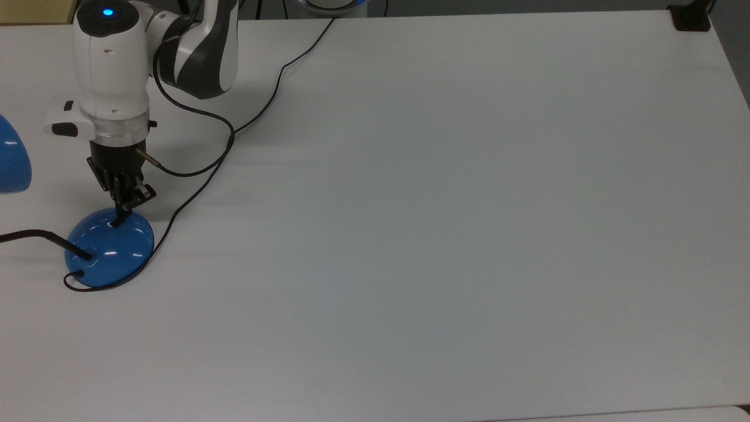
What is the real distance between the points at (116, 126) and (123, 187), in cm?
13.7
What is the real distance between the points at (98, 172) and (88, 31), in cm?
27.8
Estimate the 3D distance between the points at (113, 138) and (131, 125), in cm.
3.0
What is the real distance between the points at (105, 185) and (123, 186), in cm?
4.1
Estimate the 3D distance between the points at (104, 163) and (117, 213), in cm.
13.8
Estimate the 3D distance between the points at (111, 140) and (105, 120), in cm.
3.3
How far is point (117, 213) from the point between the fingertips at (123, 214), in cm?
1.4
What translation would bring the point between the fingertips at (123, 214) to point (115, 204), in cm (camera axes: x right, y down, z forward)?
0.0, -1.6, -2.7
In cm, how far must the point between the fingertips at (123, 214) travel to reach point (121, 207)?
3.2
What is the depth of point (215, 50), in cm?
69.8
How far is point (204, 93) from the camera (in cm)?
72.9
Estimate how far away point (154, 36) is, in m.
0.692
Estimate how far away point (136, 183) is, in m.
0.781
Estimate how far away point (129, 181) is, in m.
0.778
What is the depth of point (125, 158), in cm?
74.2
